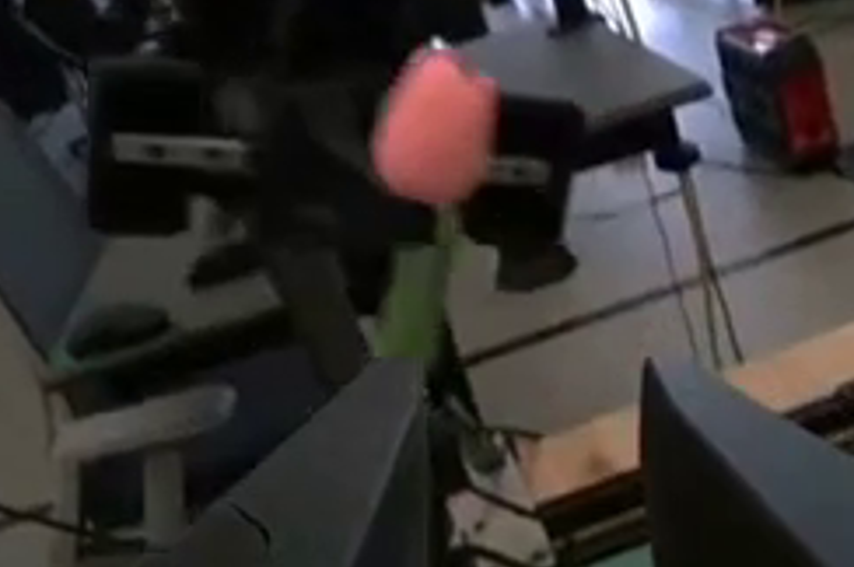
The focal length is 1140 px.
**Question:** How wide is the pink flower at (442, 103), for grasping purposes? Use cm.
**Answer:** ~3.6 centimetres

